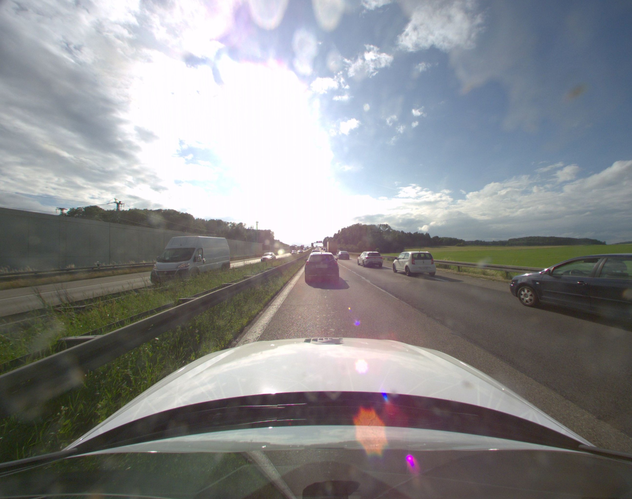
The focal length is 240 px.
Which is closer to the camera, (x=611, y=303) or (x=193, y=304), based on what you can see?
(x=193, y=304)

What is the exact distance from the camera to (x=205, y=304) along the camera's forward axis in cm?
446

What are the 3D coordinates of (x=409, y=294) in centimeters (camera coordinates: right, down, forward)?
(302, 155, 801)

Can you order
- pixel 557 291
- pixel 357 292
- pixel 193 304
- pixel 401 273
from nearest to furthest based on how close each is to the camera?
pixel 193 304
pixel 557 291
pixel 357 292
pixel 401 273

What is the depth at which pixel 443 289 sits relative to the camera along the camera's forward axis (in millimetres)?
9141

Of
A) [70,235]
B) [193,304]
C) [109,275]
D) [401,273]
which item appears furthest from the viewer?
[70,235]

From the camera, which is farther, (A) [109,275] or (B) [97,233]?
(B) [97,233]

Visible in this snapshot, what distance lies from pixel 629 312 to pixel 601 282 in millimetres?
637

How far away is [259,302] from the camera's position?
22.3 ft

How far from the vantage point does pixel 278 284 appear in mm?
10235

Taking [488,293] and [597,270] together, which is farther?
[488,293]

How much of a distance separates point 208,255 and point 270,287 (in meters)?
7.59

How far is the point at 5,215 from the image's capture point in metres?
18.9

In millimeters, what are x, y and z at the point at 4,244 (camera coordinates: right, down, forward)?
(-25156, -281, 18848)

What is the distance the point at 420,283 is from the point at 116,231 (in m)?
35.5

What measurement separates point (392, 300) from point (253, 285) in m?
4.69

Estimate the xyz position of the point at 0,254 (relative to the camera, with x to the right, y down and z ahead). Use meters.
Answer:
(-25.14, 0.48, 18.58)

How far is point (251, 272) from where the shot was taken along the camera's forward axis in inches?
353

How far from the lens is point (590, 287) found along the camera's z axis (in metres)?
4.93

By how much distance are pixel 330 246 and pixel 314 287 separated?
6100 centimetres

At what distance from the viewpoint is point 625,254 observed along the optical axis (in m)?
4.67

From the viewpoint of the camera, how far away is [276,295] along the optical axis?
8.36 m

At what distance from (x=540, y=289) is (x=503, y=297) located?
4.85 feet
